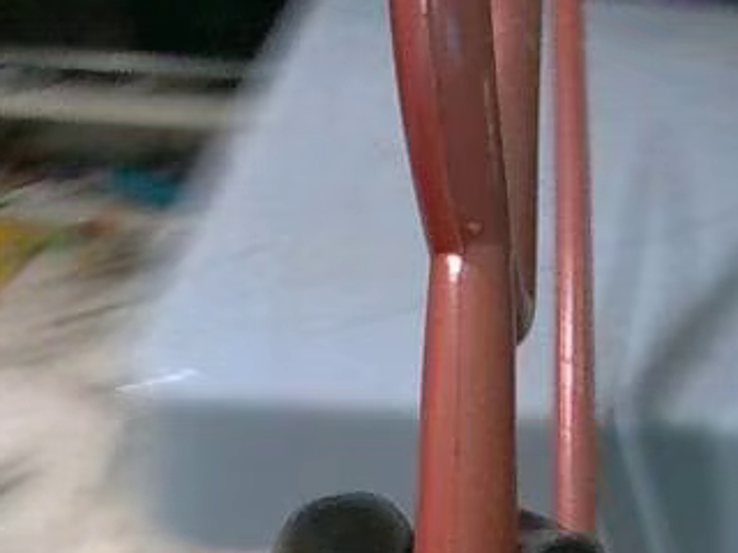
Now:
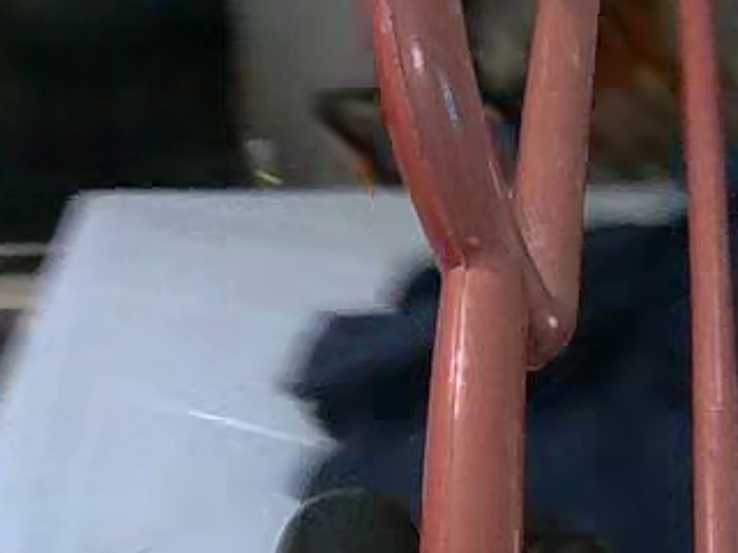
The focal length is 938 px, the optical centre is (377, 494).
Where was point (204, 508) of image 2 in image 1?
hidden
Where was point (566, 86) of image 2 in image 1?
moved
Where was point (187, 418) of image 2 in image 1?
hidden
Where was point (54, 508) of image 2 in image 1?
[303, 106]
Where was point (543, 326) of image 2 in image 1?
on the gripper
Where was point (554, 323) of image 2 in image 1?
on the gripper
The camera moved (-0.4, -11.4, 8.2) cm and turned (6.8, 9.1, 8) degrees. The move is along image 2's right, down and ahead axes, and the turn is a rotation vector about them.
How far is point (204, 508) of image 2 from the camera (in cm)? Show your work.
In image 1: hidden, so can't triangulate
Depth by eye ≈ 32.8 cm
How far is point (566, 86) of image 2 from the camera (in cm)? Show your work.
In image 1: it moved, so can't triangulate
Depth by eye ≈ 12.3 cm
